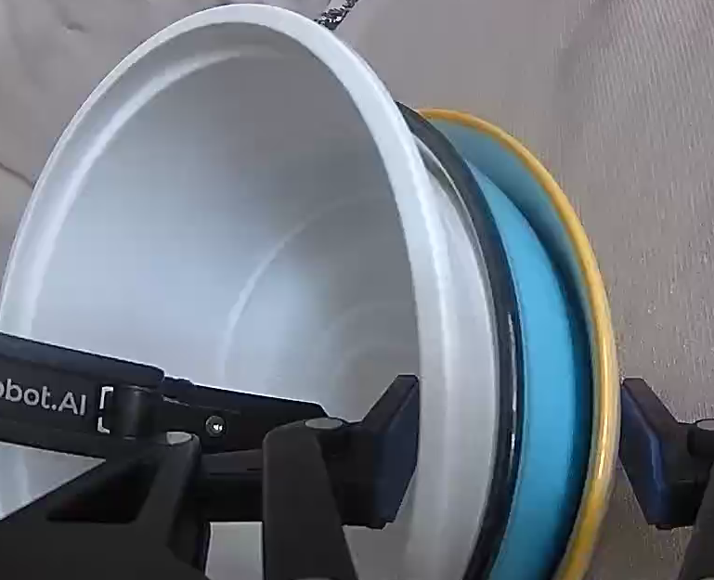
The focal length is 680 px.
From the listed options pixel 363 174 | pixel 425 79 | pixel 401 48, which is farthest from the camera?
pixel 401 48

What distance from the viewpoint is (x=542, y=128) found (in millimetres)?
226

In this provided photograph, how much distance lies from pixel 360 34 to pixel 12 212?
0.529 m

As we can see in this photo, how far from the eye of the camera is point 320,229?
171mm

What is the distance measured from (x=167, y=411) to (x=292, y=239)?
0.191 ft

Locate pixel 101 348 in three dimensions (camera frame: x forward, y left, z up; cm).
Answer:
(16.8, 6.6, -1.5)

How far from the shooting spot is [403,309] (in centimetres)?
15.8

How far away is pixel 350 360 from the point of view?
16.8cm

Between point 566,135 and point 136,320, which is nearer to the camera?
point 136,320

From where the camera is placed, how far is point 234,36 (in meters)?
0.131

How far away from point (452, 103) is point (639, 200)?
0.393 ft

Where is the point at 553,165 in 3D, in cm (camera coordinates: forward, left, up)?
(21.5, -6.3, 4.0)

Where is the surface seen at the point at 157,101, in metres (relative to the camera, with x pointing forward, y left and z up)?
(0.149, 0.047, 0.041)

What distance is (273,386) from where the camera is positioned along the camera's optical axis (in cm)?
18.0

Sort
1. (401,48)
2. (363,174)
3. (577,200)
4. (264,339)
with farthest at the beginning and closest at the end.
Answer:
(401,48) → (577,200) → (264,339) → (363,174)

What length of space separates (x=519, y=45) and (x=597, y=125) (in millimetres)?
70

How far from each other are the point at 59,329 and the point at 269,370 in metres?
0.056

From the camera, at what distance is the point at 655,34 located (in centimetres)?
19.4

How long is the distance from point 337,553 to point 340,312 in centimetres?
10.5

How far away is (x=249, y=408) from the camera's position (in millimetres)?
155

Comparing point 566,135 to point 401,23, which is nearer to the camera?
point 566,135

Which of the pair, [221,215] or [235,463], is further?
[221,215]

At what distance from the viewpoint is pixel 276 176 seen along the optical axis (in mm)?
166
